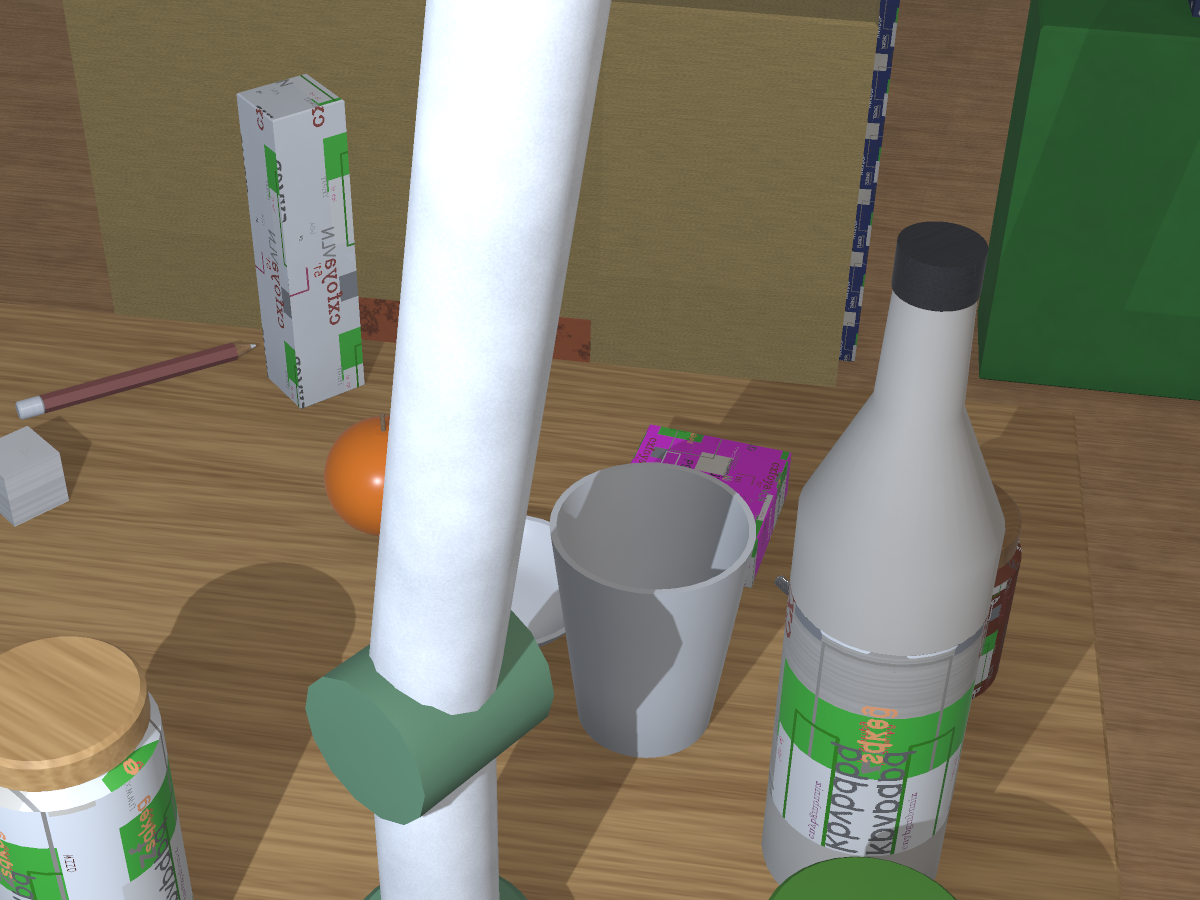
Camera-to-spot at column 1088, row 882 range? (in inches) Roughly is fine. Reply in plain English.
That's 30 inches.
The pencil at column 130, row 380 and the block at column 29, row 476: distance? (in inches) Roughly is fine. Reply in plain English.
Best guess: 5 inches.
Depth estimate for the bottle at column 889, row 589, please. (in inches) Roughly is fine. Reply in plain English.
About 25 inches from the camera.
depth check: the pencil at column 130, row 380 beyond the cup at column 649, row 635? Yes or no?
yes
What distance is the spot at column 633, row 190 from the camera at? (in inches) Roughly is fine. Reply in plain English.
80 inches or so.
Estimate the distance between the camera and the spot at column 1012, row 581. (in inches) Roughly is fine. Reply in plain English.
Roughly 32 inches.
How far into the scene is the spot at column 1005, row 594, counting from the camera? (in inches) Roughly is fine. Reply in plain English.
About 32 inches from the camera.
